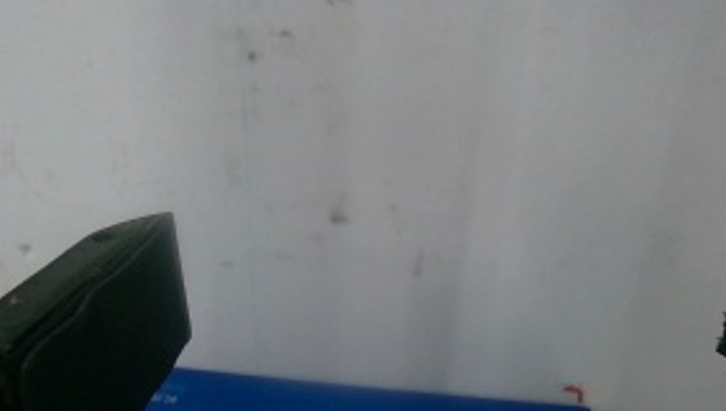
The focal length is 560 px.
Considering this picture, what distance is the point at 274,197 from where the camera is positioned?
0.248m

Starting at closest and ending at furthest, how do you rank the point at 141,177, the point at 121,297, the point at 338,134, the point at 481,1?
the point at 121,297 → the point at 481,1 → the point at 338,134 → the point at 141,177

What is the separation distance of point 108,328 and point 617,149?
0.664ft

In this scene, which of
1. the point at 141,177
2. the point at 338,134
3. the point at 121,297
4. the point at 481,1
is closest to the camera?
the point at 121,297

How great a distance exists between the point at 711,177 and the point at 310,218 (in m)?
0.168

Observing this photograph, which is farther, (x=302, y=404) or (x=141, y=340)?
(x=302, y=404)

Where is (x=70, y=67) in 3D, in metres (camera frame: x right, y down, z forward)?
(-0.126, -0.060, 0.248)

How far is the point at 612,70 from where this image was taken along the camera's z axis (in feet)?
0.693

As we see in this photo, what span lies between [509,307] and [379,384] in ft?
0.240

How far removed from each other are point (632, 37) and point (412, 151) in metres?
0.096

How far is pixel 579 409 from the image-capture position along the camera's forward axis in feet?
0.810

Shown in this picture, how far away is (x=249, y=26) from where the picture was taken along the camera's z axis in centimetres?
23.1

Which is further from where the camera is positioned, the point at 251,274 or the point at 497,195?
the point at 251,274

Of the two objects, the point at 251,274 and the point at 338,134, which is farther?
the point at 251,274

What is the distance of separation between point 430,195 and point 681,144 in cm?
10.3

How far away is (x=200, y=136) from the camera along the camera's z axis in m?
0.247

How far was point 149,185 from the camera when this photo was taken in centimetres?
25.7

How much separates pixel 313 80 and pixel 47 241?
15.3 centimetres

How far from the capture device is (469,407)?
0.249 metres

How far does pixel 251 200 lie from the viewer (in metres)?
0.251

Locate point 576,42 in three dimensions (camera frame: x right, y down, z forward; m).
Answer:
(0.083, -0.064, 0.211)

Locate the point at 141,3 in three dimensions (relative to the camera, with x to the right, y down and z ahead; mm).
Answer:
(-91, -83, 236)

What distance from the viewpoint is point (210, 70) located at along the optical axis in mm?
238
